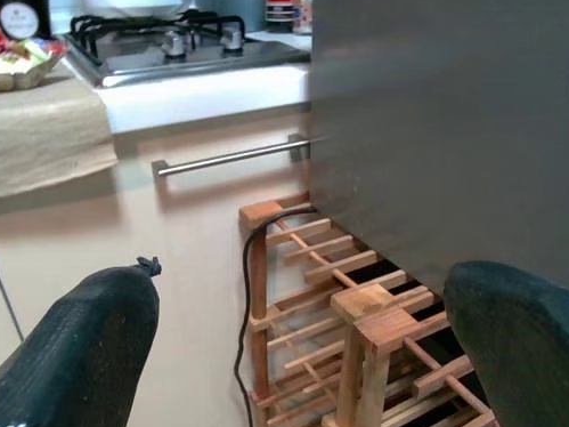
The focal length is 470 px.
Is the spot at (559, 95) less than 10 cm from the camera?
No.
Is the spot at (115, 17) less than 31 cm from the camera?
No.
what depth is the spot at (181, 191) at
About 56.3 cm.
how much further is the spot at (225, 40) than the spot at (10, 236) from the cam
About 10.7 cm.
